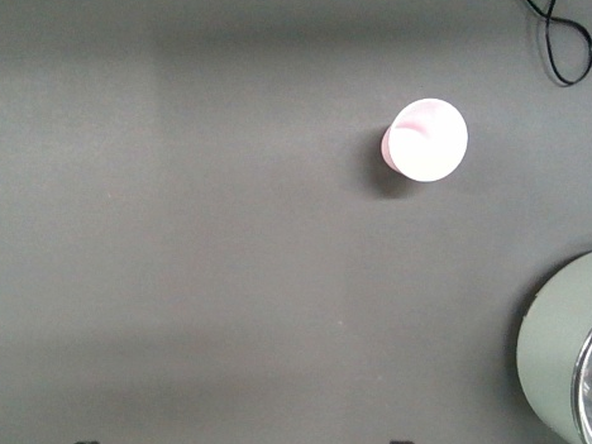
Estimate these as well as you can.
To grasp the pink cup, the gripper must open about 8.0 cm.
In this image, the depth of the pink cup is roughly 50.8 cm.
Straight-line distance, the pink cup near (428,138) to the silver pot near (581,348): 25.3 cm.
